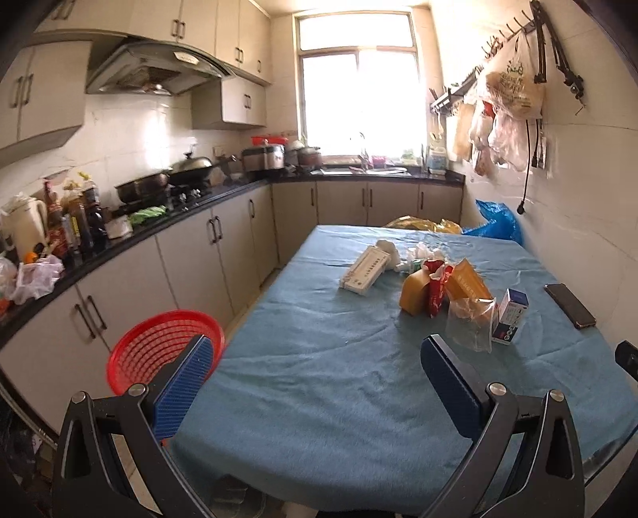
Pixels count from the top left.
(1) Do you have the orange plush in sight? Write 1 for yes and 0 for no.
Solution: 0
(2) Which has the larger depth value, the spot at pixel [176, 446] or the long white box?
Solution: long white box
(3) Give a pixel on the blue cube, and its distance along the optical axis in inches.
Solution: not in view
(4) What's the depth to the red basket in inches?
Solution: 14.4
